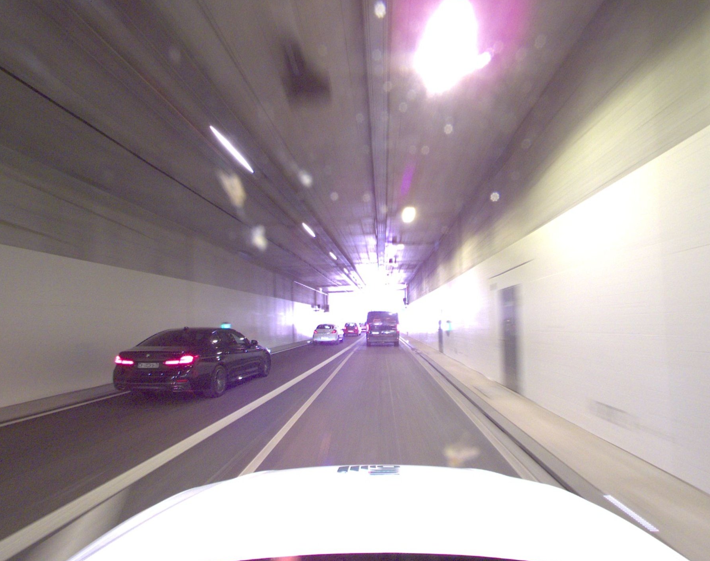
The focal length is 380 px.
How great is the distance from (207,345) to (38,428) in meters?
2.96

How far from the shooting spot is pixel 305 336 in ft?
103

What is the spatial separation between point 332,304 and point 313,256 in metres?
27.2

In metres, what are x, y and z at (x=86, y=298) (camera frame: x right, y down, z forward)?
(-6.40, 0.45, 9.30)

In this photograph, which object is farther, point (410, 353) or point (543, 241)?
point (410, 353)

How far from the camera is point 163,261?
12545mm

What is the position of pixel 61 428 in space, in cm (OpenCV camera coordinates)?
(-452, 227, 582)

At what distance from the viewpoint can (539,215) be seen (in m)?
6.55

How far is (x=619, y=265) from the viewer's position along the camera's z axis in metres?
4.30

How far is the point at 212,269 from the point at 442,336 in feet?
33.9

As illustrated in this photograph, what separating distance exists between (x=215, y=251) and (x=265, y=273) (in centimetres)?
607

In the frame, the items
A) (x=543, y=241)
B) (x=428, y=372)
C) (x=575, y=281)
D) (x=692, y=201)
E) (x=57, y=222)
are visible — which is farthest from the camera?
(x=428, y=372)

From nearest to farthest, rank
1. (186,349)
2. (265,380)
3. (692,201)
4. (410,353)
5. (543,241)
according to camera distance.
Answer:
(692,201), (543,241), (186,349), (265,380), (410,353)

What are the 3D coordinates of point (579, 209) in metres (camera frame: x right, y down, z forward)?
(3.01, -0.92, 5.20)

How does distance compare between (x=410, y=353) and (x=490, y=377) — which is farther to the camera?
(x=410, y=353)

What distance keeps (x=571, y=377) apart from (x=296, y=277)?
25.3 meters

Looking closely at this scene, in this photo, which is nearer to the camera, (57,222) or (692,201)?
(692,201)

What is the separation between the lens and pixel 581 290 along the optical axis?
5102mm

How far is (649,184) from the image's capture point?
12.7 feet

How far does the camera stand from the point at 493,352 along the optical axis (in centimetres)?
930

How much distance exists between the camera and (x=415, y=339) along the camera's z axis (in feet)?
93.6

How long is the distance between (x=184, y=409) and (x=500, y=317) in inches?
273

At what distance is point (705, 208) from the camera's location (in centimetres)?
317
